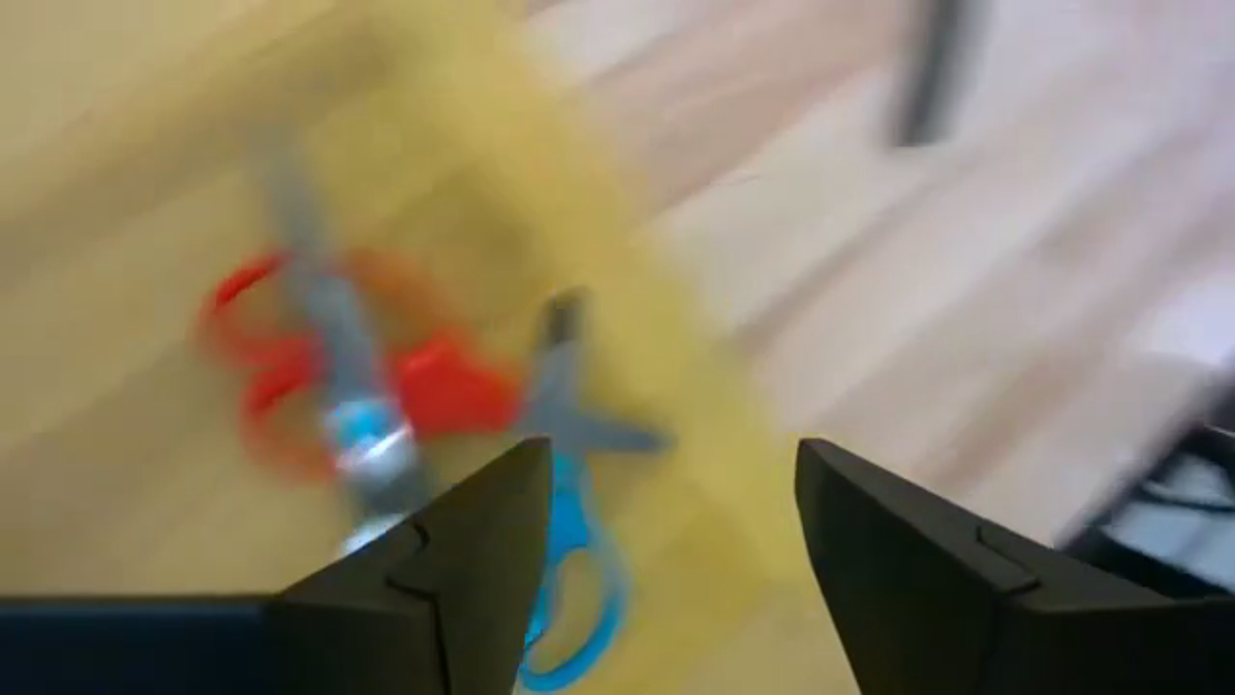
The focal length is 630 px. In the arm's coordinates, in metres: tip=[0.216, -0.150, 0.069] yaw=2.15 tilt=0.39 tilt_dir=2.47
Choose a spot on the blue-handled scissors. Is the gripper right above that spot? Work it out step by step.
Blue-handled scissors: pixel (581, 433)
Spot straight below the gripper: (559, 362)
Error right in the image ≈ 0.005 m
Error up in the image ≈ -0.023 m
Image right, in the arm's axes = (cos(yaw), sin(yaw)) = (cos(2.15), sin(2.15)) = (-0.547, 0.837)
Image up, in the arm's axes = (-sin(yaw), cos(yaw)) = (-0.837, -0.547)
Move = error right · image right + error up · image up = 0.005 · (-0.547, 0.837) + (-0.023) · (-0.837, -0.547) = (0.017, 0.017) m
New position = tip + move = (0.216, -0.150) + (0.017, 0.017) = (0.233, -0.133) m
Distance to move = √(0.017² + 0.017²) = 0.024 m
Lined up (within 0.02 m)? 0.024 ≥ 0.02, so no
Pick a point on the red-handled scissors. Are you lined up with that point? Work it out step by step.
Red-handled scissors: pixel (460, 396)
Spot straight below the gripper: (559, 362)
Error right in the image ≈ -0.030 m
Error up in the image ≈ -0.006 m
Image right, in the arm's axes = (cos(yaw), sin(yaw)) = (cos(2.15), sin(2.15)) = (-0.547, 0.837)
Image up, in the arm's axes = (-sin(yaw), cos(yaw)) = (-0.837, -0.547)
Move = error right · image right + error up · image up = -0.030 · (-0.547, 0.837) + (-0.006) · (-0.837, -0.547) = (0.021, -0.022) m
New position = tip + move = (0.216, -0.150) + (0.021, -0.022) = (0.237, -0.172) m
Distance to move = √(0.021² + (-0.022)²) = 0.030 m
Lined up (within 0.02 m)? 0.030 ≥ 0.02, so no
